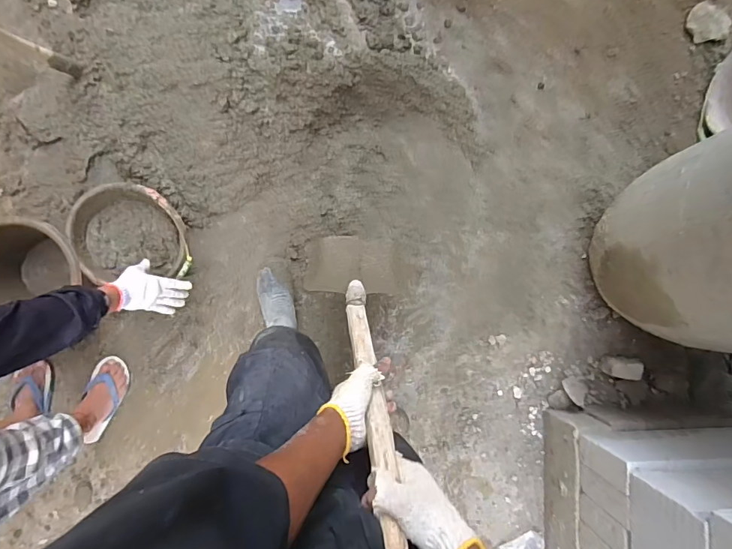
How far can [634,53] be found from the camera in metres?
1.336

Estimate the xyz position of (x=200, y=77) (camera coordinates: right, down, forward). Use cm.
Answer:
(-43.5, -51.7, 115.2)

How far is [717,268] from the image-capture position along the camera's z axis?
29.41 inches

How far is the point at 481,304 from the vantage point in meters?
1.284

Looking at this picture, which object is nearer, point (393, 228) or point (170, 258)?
point (170, 258)

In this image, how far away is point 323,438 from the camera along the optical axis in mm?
479

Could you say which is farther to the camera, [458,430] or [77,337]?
[458,430]

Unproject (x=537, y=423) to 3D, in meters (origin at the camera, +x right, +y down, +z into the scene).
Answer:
(0.519, 0.452, 1.281)

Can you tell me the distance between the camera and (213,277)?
1.289m

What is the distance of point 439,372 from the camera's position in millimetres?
1302

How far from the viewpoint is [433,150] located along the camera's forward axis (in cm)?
130.8

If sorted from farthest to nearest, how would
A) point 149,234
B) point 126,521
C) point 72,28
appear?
point 72,28
point 149,234
point 126,521

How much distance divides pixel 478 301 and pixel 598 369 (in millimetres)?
414

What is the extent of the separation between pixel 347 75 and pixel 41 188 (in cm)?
92.9

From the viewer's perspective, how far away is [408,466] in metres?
0.500

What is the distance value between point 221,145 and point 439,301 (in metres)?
0.770

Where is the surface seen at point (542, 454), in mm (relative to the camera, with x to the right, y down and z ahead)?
(533, 542, 1272)

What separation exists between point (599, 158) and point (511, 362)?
0.682 m

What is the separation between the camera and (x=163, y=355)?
1262mm

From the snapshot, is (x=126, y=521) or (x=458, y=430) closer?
(x=126, y=521)

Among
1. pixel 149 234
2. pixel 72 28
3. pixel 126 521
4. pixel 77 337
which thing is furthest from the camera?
pixel 72 28

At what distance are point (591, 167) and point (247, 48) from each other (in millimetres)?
1060

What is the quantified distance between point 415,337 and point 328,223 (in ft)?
1.416
